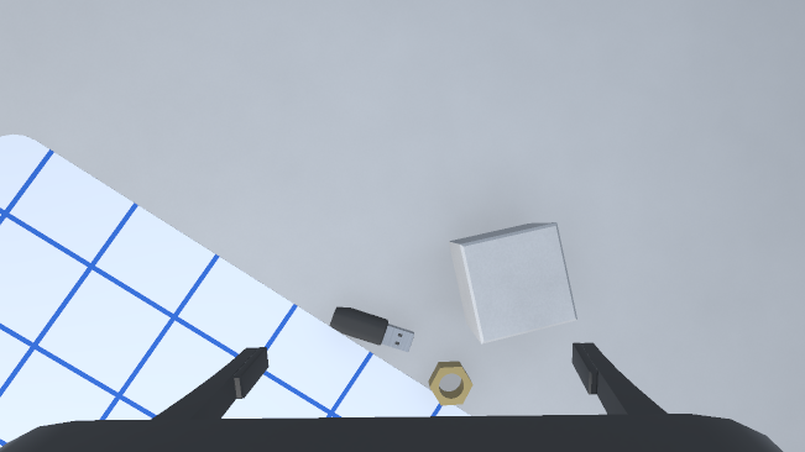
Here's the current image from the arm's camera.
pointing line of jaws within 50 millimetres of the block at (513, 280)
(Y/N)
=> Y
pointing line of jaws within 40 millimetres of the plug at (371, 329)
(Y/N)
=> Y
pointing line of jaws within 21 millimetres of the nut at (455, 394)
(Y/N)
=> N
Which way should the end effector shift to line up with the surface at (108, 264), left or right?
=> Left
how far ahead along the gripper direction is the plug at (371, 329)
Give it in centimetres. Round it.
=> 6 centimetres
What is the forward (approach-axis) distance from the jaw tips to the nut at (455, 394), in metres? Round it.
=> 0.06 metres
